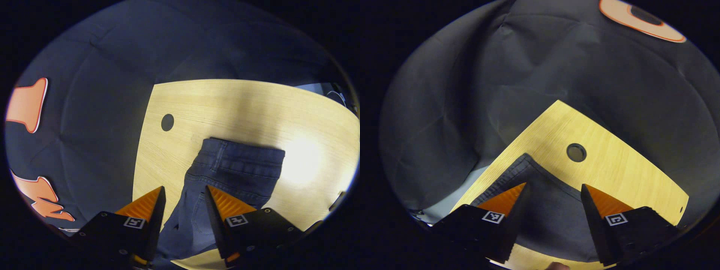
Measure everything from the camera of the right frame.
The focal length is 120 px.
viewer distance to the jeans at pixel (x=549, y=210) - 19.9 cm
nearer to lens (the spot at pixel (x=562, y=135) / the spot at pixel (x=567, y=181)) - the spot at pixel (x=567, y=181)
range the spot at pixel (x=557, y=206) to the spot at pixel (x=522, y=159) - 13.6 cm
farther object (the spot at pixel (x=481, y=149) | the spot at pixel (x=566, y=172)) - the spot at pixel (x=481, y=149)
depth reading for the spot at pixel (x=557, y=206) - 20.4 cm
the wooden table at pixel (x=617, y=176) depth value - 25.9 cm
the wooden table at pixel (x=617, y=176) to the jeans at pixel (x=549, y=210) dist - 20.7 cm
measured distance the spot at pixel (x=606, y=169) to the spot at pixel (x=566, y=172) - 11.6 cm
